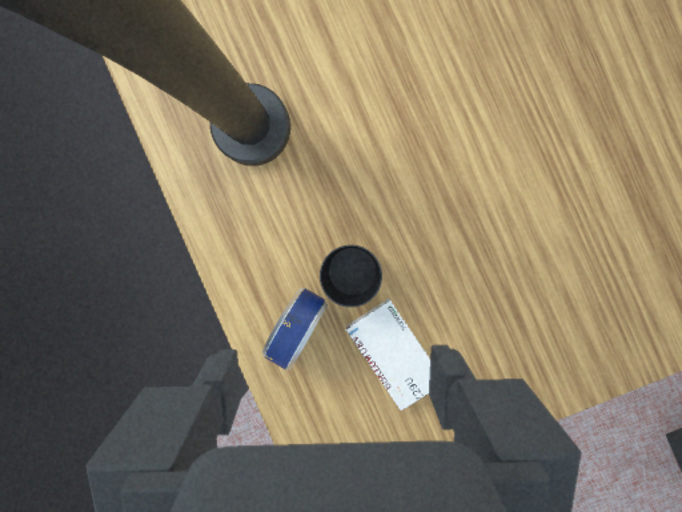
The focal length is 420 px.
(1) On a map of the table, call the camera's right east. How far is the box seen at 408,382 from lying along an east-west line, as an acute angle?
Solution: 56°
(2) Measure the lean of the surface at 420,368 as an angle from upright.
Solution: 90°
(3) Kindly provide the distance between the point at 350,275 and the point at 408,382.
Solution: 13.5 cm
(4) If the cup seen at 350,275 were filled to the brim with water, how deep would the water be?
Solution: 6.8 cm
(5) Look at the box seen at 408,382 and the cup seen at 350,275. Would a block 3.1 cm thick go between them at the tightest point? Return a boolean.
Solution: false
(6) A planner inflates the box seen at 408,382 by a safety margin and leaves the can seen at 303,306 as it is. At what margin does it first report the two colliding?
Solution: 3.1 cm
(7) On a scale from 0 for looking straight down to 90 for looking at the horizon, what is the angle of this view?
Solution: 4°
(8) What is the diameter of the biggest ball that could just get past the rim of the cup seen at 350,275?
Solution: 6.0 cm
